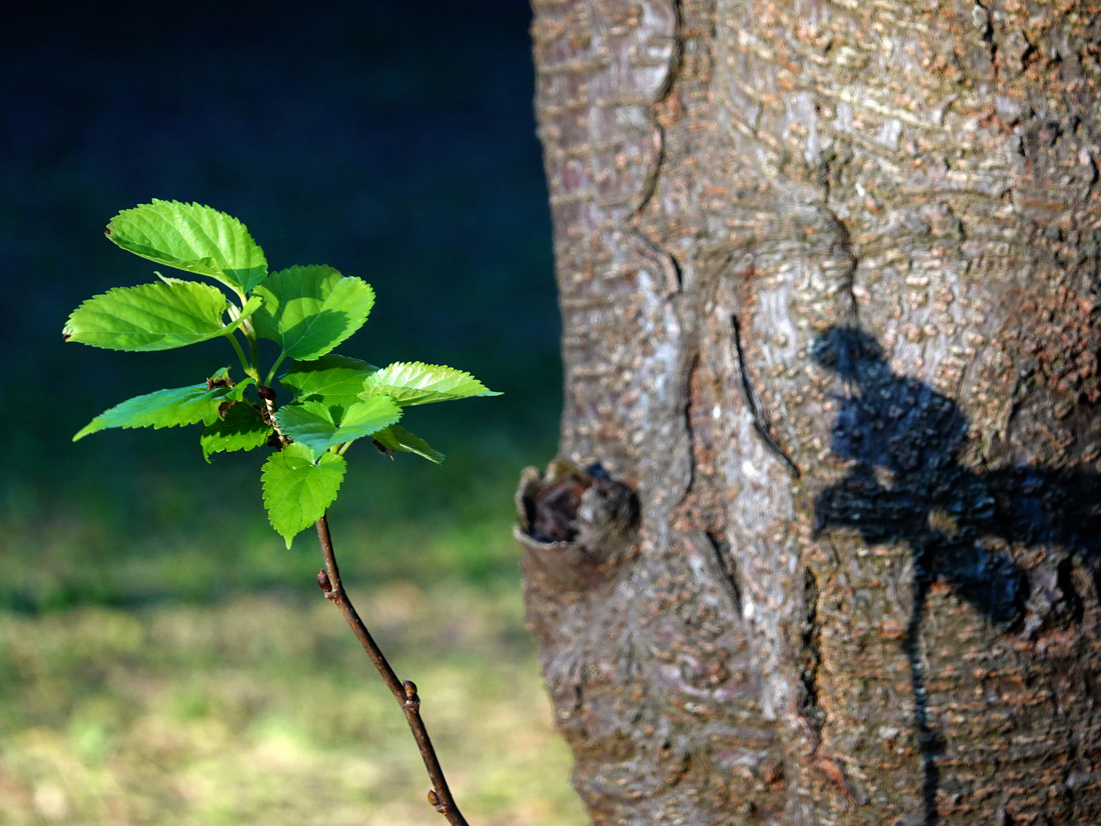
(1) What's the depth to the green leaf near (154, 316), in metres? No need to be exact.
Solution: 0.48 metres
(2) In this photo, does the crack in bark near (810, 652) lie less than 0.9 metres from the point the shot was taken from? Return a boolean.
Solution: True
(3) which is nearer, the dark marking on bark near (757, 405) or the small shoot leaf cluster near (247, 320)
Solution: The small shoot leaf cluster
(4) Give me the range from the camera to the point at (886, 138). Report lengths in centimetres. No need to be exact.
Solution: 61 centimetres
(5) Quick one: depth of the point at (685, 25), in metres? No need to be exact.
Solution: 0.67 metres
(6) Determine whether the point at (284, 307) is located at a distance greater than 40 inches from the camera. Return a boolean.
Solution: False
